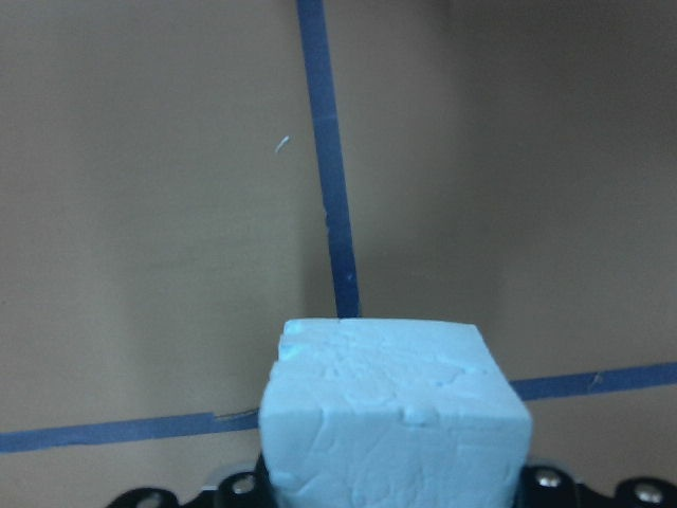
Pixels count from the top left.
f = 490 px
Q: Please compute the straight-line distance between the spot at [6, 215] and the spot at [471, 123]. Use millimetres. Roughly is fine.
A: About 191 millimetres, straight-line.
Q: Report the depth value at the spot at [436, 455]. Use millimetres. Roughly is fine.
A: 108 millimetres or so.
Q: If I'm looking through this camera, how far away is the spot at [427, 191] (millimetres)? Roughly is fine.
A: 195 millimetres or so.
Q: Tell me the distance from the viewpoint to the spot at [159, 168]. Use millimetres. Roughly is fine.
A: The depth is 196 millimetres.
Q: If you stretched a string from the spot at [427, 191] straight to the spot at [168, 168], how long would it be (millimetres)? Roughly is fine.
A: It comes to 104 millimetres.
Q: From where this photo was taken, how far away is the spot at [244, 184] (millimetres)? Roughly is fine.
A: Roughly 197 millimetres from the viewpoint.
Q: how far away is the spot at [6, 215] from the camera in this shot
Use millimetres. Roughly is fine.
A: I'd estimate 201 millimetres.
